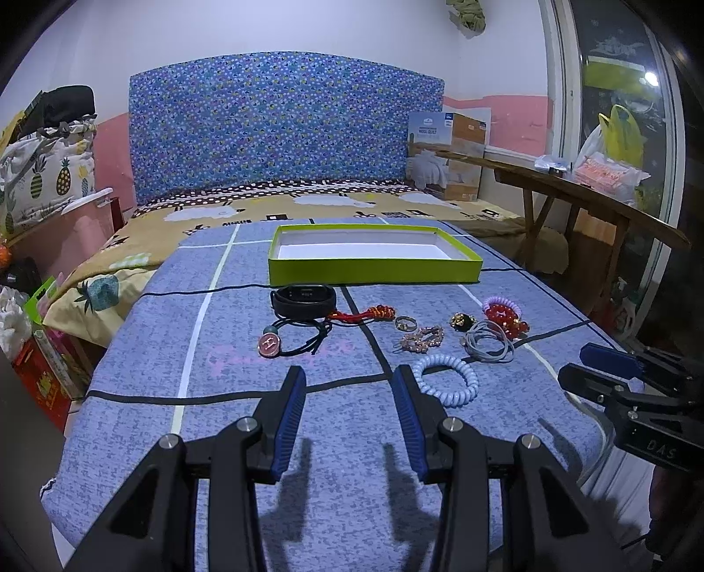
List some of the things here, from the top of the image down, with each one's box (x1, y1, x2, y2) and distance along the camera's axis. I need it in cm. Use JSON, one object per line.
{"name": "cardboard box", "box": [406, 112, 487, 201], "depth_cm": 128.7}
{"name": "black smart band", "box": [271, 285, 336, 321], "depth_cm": 24.7}
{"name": "red beaded hair tie", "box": [484, 298, 530, 340], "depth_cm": 25.2}
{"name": "red braided bracelet", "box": [327, 304, 396, 324], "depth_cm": 25.8}
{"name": "silver ring", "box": [394, 315, 418, 332], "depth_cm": 25.7}
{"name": "black cord bracelet", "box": [258, 318, 332, 358], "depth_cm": 21.4}
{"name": "light blue coil bracelet", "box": [411, 354, 478, 407], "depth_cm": 17.4}

